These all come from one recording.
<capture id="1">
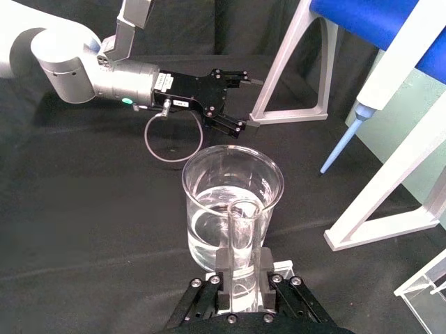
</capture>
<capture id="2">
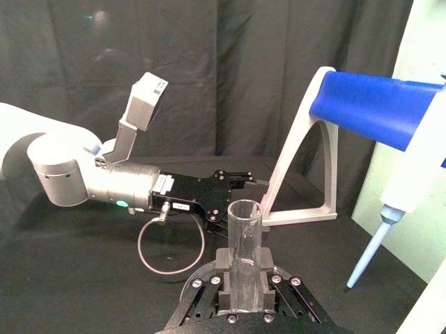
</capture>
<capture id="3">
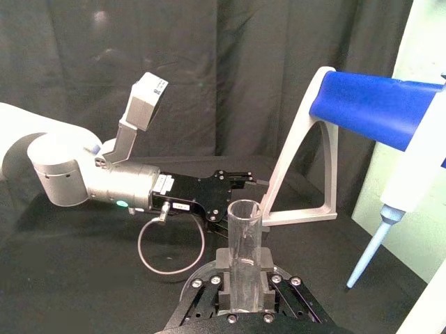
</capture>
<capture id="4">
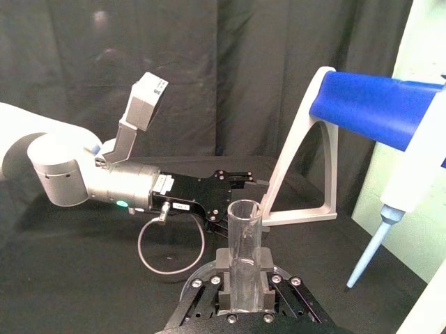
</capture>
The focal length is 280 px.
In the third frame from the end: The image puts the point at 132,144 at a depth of 296 millimetres.
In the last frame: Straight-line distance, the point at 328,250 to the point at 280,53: 518 millimetres.
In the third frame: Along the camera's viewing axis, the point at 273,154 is 847 millimetres out.
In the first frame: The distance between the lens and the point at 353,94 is 927 millimetres.
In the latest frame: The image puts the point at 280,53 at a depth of 725 millimetres.
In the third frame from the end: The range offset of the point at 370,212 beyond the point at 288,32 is 184 millimetres.
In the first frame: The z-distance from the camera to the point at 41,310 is 272 millimetres.
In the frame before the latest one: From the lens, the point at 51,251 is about 399 millimetres away.
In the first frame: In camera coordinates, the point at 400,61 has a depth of 252 millimetres.
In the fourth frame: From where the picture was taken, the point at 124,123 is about 271 millimetres away.
